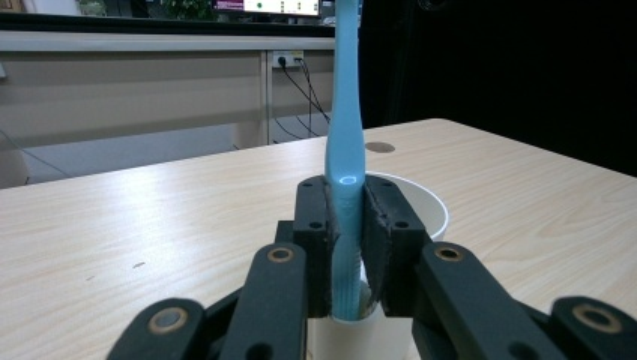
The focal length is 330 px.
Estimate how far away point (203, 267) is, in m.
0.254
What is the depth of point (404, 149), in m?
0.514
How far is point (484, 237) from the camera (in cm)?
30.8
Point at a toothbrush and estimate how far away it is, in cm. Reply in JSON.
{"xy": [343, 143], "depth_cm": 9.2}
